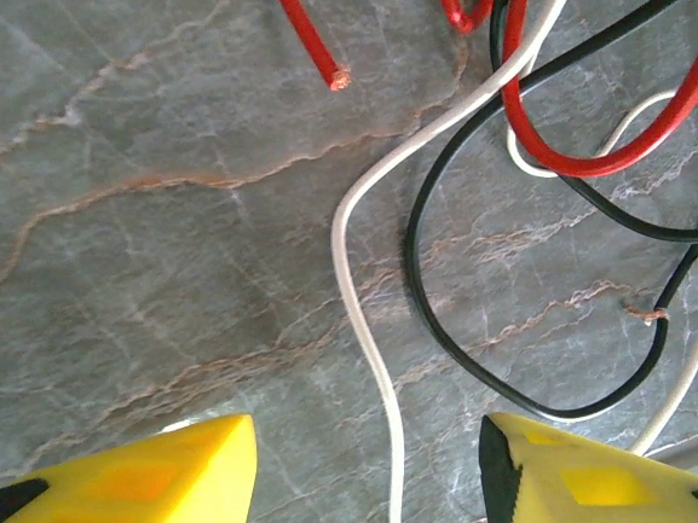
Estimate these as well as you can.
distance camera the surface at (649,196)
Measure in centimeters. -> About 13.8cm from the camera.
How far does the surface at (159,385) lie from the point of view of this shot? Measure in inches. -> Roughly 4.0in.
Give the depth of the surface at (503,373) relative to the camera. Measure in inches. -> 5.3in from the camera.
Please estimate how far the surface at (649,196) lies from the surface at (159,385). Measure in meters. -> Straight line: 0.141m.
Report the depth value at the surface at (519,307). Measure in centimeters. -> Somewhere near 13.0cm.
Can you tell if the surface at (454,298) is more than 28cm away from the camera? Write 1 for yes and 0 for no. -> 0
